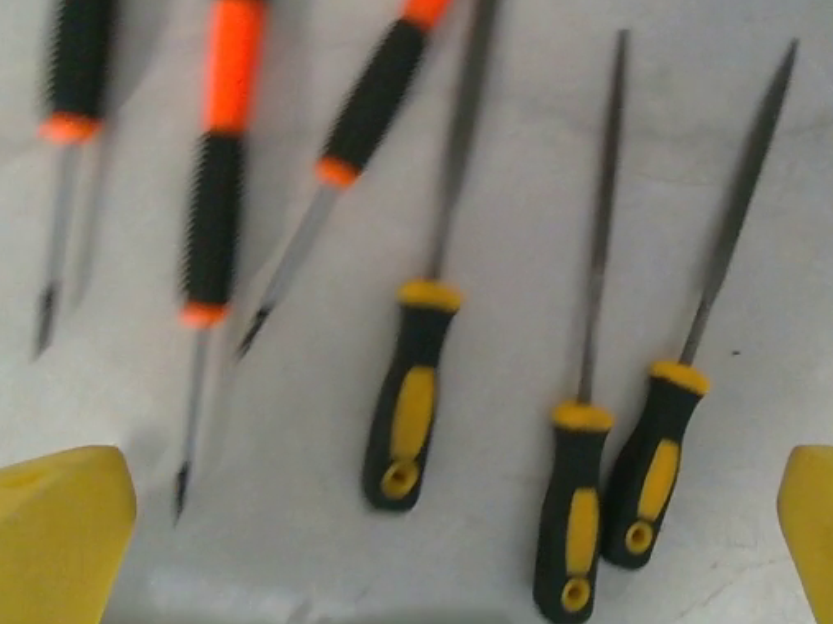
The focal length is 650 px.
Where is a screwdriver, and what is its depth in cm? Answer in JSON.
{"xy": [641, 483], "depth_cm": 18.3}
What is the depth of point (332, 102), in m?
0.17
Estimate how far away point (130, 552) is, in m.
0.16
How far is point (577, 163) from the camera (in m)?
0.19
